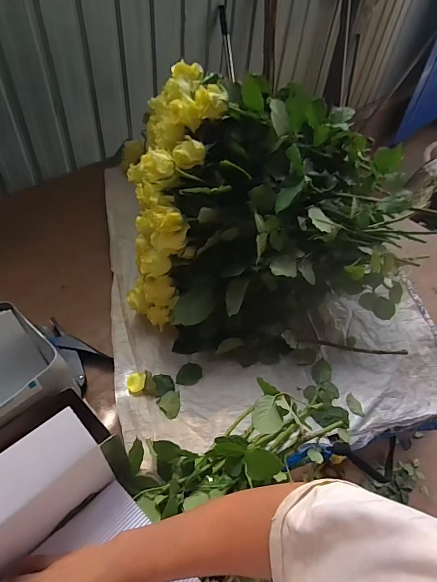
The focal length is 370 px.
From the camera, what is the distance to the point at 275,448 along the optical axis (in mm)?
523

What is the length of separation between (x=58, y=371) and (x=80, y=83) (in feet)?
3.15

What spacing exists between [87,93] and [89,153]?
17.1 centimetres

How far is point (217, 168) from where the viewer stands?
1.870ft

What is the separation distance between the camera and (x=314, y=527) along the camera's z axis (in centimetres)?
25.1

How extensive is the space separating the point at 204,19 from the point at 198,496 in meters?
1.42

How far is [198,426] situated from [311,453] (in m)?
0.17

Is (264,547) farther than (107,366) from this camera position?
No

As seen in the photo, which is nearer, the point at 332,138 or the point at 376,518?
the point at 376,518

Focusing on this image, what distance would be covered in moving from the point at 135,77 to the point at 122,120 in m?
0.13

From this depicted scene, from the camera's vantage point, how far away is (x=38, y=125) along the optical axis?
3.507 feet

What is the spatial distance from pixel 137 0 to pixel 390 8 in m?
1.69

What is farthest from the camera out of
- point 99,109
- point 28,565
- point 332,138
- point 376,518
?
point 99,109

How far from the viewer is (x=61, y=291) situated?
710 millimetres

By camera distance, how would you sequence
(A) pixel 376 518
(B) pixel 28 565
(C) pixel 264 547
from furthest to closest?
1. (B) pixel 28 565
2. (C) pixel 264 547
3. (A) pixel 376 518

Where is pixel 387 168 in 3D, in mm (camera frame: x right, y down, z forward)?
(302, -215, 676)

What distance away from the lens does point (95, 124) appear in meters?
1.21

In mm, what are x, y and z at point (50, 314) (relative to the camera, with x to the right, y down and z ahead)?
(-300, 46, 662)

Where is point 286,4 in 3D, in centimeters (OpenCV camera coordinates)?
(26.6, -110.1, 153.7)

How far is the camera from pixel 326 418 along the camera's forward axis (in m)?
0.57

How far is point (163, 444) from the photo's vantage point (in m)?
0.45

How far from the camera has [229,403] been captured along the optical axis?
579 mm
